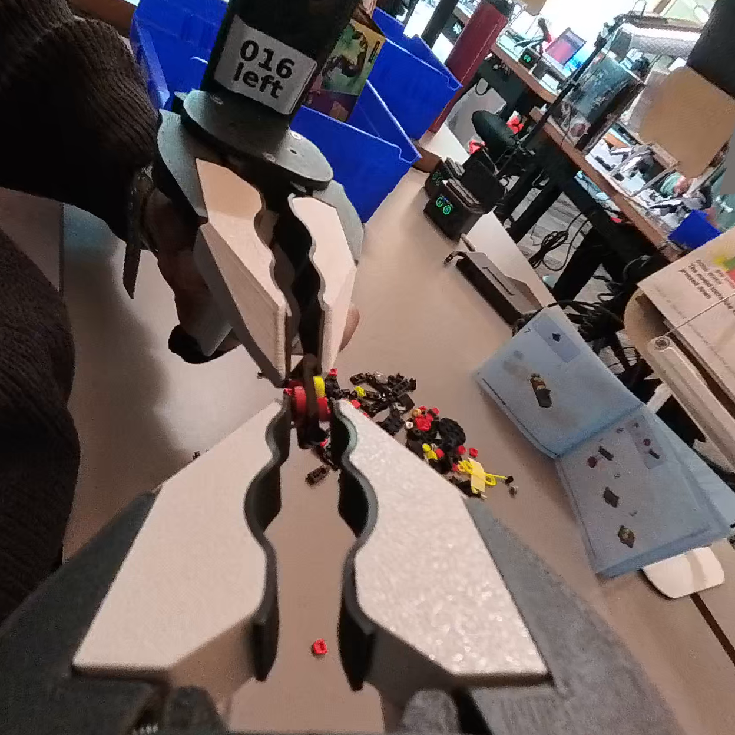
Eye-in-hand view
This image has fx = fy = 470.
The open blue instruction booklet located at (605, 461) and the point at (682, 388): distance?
9.2 cm
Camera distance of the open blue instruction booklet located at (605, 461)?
48.8 cm
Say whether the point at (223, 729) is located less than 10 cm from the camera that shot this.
yes
